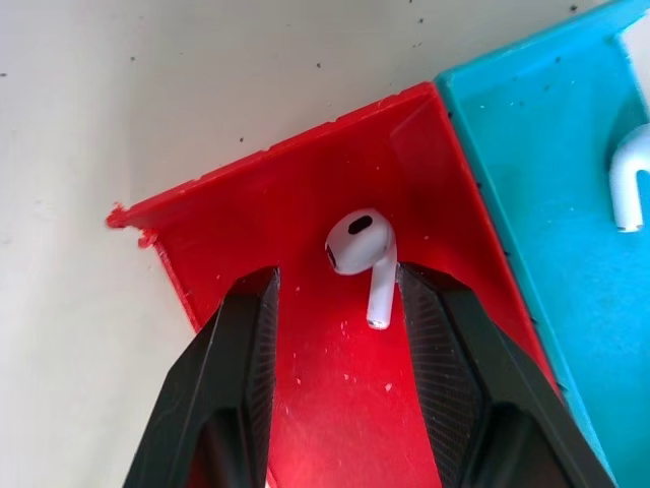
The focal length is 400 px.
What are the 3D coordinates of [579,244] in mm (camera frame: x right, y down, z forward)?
(77, 0, 117)

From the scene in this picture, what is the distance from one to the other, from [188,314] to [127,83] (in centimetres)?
7.0

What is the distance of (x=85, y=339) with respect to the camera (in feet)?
0.398

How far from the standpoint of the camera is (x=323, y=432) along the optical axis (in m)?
0.124

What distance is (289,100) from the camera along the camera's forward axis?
119 millimetres

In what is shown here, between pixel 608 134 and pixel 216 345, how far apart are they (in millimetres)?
123

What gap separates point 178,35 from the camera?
0.117 m

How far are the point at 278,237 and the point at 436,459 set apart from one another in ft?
0.215

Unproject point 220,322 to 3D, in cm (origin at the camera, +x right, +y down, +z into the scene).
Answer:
(-1.8, 1.4, 7.1)

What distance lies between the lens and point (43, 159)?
4.63 inches

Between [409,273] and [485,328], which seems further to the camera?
[409,273]

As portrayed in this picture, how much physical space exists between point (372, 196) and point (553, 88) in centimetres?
6.1

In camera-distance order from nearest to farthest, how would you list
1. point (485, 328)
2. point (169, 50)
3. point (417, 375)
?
point (485, 328) → point (417, 375) → point (169, 50)

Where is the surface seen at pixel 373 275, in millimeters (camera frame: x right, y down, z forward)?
(15, 9, 110)

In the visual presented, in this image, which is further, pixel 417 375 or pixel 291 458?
pixel 291 458

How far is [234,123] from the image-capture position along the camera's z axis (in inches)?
4.68

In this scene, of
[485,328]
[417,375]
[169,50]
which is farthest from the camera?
[169,50]

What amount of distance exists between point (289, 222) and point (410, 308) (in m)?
0.042

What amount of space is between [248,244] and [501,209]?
68 mm

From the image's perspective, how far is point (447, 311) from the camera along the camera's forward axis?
0.230ft

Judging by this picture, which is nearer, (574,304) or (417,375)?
(417,375)

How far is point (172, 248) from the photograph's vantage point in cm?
11.0

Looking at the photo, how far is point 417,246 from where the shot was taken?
11.5 centimetres
